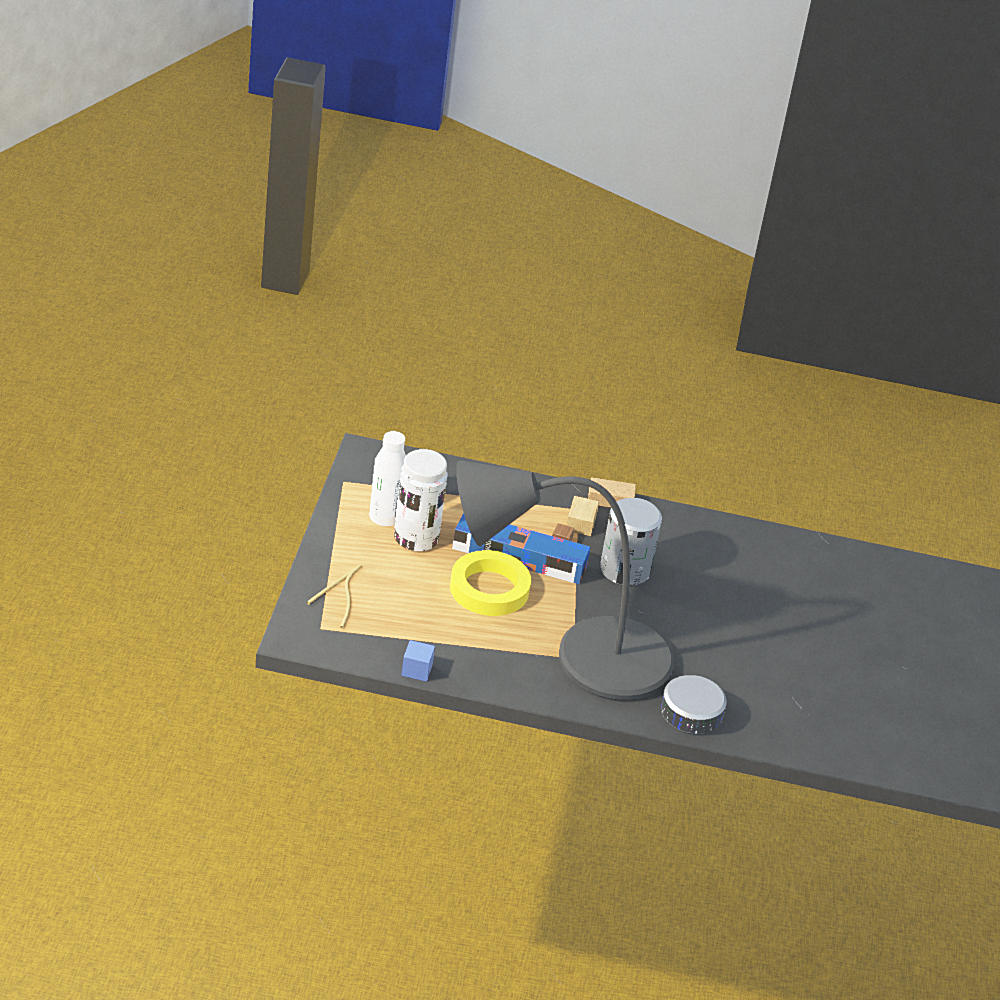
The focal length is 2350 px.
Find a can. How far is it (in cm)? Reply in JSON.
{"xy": [693, 704], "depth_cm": 314.9}
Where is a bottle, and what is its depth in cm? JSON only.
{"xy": [387, 479], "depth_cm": 336.2}
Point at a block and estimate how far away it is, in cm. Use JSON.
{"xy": [563, 532], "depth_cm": 342.0}
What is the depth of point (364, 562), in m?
3.348
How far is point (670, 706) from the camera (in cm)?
314.6
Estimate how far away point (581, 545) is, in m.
3.375
